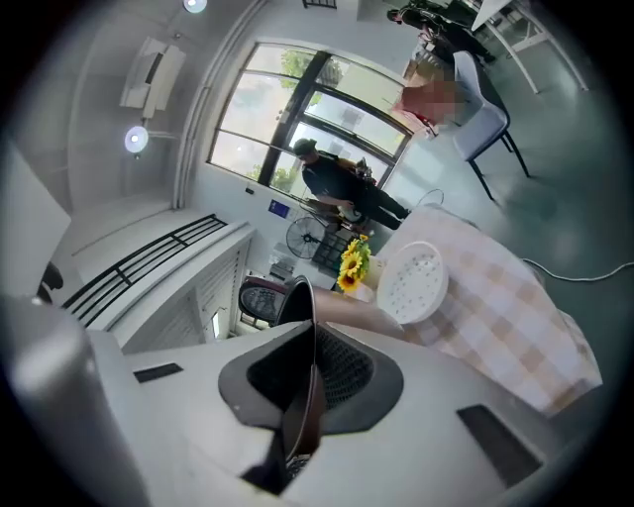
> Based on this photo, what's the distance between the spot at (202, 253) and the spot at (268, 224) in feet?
5.4 ft
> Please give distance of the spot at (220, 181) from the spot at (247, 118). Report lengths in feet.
5.4 ft
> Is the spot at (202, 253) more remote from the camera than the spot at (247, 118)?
nope
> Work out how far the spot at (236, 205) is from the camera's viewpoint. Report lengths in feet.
10.9 ft
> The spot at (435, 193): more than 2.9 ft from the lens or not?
yep
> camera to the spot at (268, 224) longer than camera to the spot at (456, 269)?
yep
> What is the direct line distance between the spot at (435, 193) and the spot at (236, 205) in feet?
12.7 ft
